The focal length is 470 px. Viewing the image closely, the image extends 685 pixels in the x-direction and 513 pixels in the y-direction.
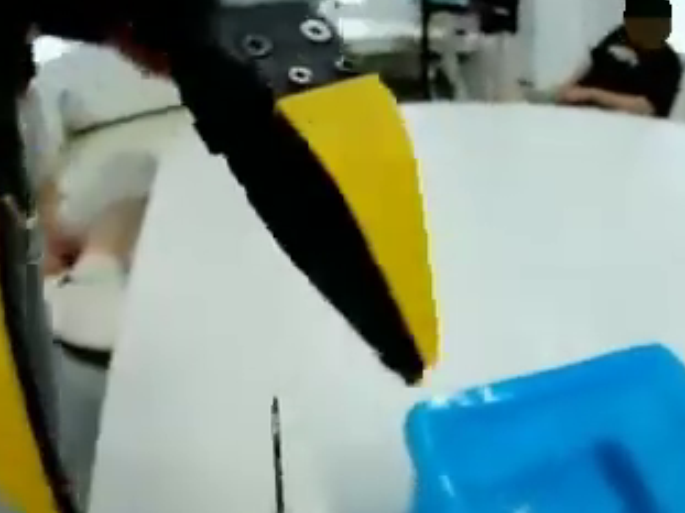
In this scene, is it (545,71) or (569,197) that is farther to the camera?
(545,71)

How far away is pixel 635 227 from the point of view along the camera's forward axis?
0.366 m

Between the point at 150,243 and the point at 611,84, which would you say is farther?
the point at 611,84

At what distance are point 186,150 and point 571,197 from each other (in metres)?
0.436

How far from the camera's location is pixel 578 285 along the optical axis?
0.289m

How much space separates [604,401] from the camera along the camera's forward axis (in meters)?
0.161

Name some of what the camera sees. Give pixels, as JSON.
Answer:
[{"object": "thin metal tweezers", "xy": [278, 467]}]

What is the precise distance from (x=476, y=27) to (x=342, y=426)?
218.6 cm

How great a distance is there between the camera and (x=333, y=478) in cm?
17.4

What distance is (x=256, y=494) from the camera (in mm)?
167

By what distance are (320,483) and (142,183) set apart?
773 mm

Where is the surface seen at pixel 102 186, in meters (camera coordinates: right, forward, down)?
(-0.480, 0.856, -0.159)

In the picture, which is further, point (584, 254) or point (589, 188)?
point (589, 188)

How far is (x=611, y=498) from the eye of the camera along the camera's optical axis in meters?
0.154

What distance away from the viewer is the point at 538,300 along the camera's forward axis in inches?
10.81

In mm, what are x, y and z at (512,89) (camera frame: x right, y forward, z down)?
(830, 2065, -827)

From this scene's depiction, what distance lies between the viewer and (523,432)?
0.511ft

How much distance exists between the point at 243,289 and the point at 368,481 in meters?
0.154
